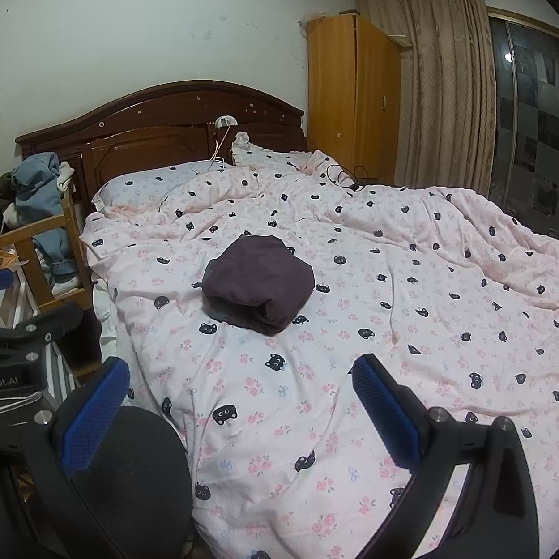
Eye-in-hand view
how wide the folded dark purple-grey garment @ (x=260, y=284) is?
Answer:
0.178 m
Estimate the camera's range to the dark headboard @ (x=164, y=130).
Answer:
1.219 m
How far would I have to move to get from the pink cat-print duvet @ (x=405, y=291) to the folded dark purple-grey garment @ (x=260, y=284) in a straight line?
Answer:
0.365 m
